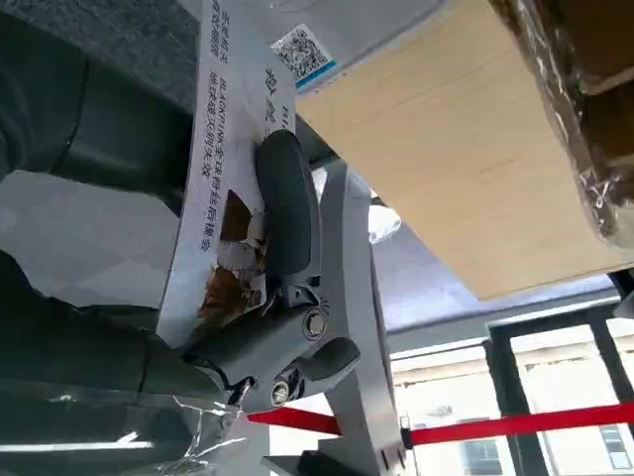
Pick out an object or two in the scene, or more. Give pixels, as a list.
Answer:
- thumb hinge (311, 325)

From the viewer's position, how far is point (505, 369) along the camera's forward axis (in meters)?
3.156

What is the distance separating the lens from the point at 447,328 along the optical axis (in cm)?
330.6

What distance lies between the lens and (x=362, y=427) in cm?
109.3

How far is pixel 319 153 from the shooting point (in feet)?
4.740

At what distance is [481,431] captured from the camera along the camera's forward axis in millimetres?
1320

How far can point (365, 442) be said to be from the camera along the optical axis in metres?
1.075

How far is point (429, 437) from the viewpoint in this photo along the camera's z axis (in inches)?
54.68
